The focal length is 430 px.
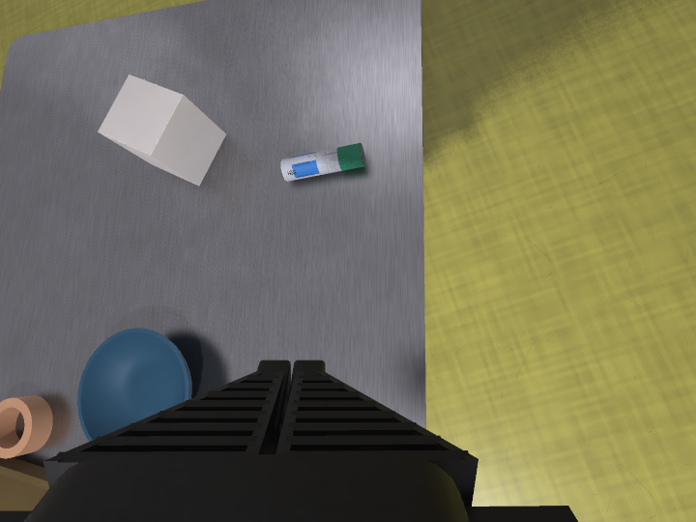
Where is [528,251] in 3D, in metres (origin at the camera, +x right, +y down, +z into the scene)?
(0.126, -0.006, 0.304)

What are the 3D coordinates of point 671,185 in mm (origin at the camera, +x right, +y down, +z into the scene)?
(216, -51, 290)

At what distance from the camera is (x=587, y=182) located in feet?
0.996

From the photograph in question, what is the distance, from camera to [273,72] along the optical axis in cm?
38.2

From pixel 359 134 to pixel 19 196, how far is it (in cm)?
34.3

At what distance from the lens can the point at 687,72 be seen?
30.2 cm

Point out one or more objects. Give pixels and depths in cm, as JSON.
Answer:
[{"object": "bowl", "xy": [130, 381], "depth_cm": 35.3}, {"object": "battery", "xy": [323, 162], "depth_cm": 33.4}, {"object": "block", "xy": [162, 129], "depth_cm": 31.9}]

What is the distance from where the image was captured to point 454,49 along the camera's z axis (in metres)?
0.348

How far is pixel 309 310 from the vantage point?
1.088 ft

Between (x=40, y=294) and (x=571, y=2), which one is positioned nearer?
(x=571, y=2)

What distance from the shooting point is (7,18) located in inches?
19.21

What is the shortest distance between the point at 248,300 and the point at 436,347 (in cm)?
15.0

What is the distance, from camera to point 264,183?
0.363 meters

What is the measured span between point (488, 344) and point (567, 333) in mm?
51

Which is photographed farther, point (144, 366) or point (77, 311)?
point (77, 311)

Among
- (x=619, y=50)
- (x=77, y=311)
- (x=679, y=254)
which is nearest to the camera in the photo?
(x=679, y=254)

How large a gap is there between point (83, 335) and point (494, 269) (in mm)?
346

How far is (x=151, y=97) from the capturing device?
32.8cm
